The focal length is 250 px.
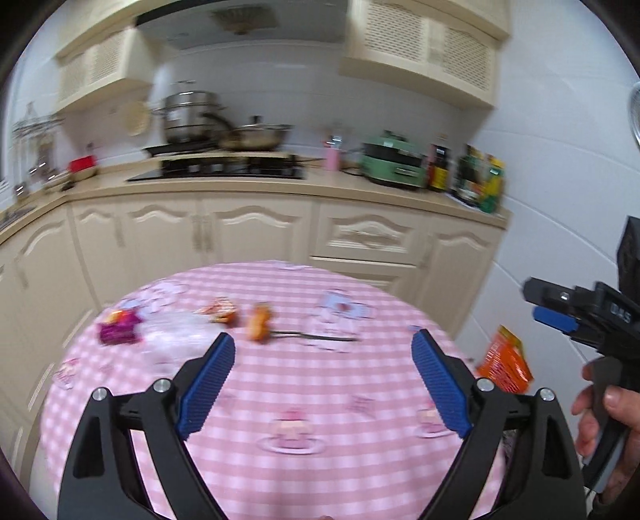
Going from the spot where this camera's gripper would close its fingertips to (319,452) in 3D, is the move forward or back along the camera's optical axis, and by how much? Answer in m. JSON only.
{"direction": "forward", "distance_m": 0.046}

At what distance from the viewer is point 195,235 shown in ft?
2.648

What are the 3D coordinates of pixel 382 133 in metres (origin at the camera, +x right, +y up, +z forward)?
(0.319, 0.718, 1.147)

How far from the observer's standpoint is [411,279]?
94.7cm

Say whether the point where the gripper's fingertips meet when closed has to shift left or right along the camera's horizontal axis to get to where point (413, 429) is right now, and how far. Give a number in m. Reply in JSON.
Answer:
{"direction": "right", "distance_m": 0.093}

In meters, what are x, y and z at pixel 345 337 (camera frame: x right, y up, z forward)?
(0.030, -0.092, 0.314)

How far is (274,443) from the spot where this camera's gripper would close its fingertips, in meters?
0.140

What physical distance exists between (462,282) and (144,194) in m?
1.352

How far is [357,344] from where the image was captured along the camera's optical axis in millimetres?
304

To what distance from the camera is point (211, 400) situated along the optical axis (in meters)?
0.079

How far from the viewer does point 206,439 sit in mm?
168

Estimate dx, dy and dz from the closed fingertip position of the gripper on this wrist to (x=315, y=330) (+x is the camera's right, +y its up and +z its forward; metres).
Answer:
(-0.010, -0.048, 0.190)

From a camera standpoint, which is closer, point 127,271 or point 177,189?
point 177,189

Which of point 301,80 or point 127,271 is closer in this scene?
point 127,271

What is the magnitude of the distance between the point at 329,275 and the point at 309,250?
431 millimetres

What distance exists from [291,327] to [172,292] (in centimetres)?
20.6

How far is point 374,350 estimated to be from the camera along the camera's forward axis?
0.297 metres

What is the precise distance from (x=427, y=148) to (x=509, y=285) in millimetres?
861

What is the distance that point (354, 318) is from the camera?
350mm

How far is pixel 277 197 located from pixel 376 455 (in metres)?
0.739

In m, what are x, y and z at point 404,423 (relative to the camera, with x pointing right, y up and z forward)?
(0.084, -0.160, 0.205)

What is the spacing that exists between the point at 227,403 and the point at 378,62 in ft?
3.781

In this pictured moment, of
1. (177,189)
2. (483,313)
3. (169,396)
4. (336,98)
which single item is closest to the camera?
(169,396)

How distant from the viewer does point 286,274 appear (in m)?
0.430

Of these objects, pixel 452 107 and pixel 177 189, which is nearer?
pixel 177 189

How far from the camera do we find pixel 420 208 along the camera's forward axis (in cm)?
80.3

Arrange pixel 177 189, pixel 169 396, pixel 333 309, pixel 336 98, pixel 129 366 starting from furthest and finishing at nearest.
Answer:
pixel 336 98
pixel 177 189
pixel 333 309
pixel 129 366
pixel 169 396
